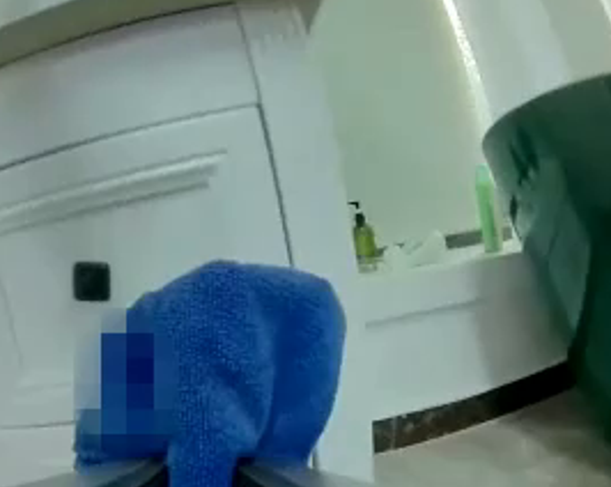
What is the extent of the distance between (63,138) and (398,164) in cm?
92.1

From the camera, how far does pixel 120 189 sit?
244 millimetres

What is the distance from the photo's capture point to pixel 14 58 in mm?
210

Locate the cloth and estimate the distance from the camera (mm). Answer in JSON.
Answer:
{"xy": [223, 350], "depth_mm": 94}

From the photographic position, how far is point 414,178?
1036 millimetres

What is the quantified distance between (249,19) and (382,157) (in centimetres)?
78.0

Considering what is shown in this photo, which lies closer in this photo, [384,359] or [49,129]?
[49,129]

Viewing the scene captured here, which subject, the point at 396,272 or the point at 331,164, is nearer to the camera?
the point at 331,164

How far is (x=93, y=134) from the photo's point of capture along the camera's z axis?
0.241 m

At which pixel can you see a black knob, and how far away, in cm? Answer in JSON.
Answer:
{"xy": [90, 281], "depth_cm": 23.8}

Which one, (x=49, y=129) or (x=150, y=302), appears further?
(x=49, y=129)

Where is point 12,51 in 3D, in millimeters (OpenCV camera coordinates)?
(-223, -169, 203)

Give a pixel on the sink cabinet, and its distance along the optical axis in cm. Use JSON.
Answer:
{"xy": [129, 201], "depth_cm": 24.6}

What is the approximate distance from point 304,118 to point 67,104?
19.6 centimetres

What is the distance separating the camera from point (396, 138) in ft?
3.356

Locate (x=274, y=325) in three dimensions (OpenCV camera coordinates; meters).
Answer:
(-0.009, 0.024, 0.102)

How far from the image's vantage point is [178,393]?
8.8 cm

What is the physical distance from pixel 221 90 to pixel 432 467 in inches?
34.56

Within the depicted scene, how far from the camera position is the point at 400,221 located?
1.019 metres

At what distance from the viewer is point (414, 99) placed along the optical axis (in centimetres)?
104.6
